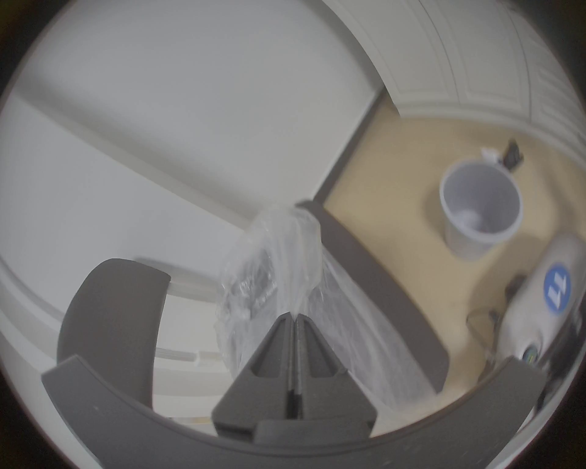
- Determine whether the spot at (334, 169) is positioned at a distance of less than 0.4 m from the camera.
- no
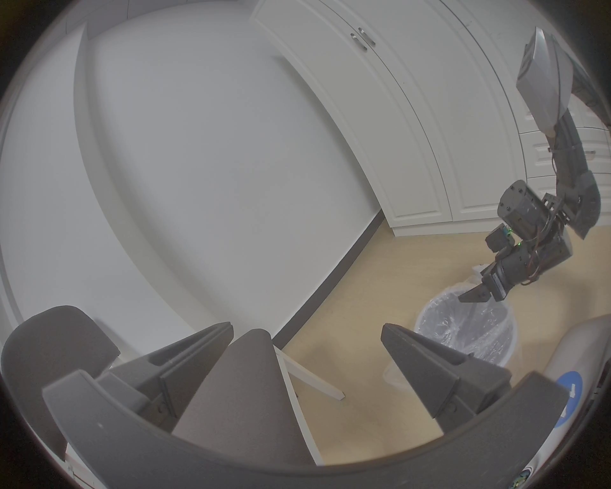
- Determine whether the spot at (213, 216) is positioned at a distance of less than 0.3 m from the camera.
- no
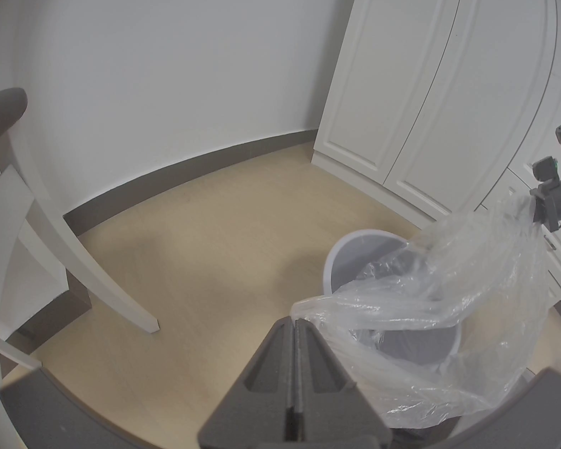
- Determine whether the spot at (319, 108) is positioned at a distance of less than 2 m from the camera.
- yes
